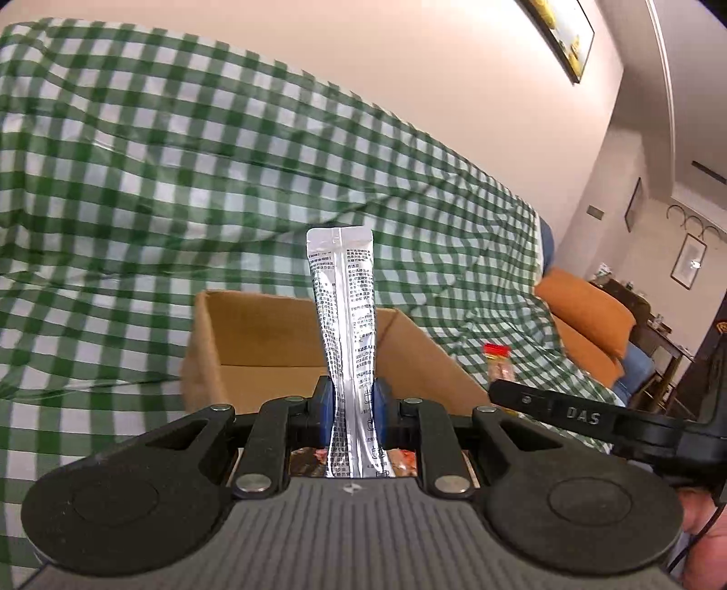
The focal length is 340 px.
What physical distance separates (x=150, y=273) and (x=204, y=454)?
506 millimetres

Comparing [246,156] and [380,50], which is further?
[380,50]

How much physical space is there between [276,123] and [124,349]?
445 mm

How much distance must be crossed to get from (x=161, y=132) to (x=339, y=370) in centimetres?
50.8

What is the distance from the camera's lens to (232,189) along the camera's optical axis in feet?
1.719

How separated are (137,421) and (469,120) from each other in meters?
1.105

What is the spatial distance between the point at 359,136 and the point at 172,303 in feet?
1.595

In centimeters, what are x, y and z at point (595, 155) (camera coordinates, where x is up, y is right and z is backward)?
(94.1, 153.4, -159.5)

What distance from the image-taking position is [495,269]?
3.448ft

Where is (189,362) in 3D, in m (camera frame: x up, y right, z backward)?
(-0.061, -0.172, -0.318)

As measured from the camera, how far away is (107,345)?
339 millimetres

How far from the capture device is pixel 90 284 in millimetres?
400

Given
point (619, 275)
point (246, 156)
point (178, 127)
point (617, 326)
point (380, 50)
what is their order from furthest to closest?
point (619, 275) > point (617, 326) > point (380, 50) > point (246, 156) > point (178, 127)

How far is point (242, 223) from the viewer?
1.740 ft

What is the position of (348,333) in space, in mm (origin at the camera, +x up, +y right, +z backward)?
(-13, -3, -142)

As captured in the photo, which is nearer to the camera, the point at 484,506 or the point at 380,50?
the point at 484,506

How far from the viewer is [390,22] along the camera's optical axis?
61.4 centimetres

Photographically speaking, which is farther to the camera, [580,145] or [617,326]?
[580,145]

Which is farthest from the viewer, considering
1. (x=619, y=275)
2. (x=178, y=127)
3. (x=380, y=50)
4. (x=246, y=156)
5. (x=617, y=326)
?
(x=619, y=275)

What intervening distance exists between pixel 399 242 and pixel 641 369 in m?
1.220

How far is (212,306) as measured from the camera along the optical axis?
0.334 metres

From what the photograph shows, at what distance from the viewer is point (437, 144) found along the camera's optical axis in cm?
79.1

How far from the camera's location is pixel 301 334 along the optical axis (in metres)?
0.415
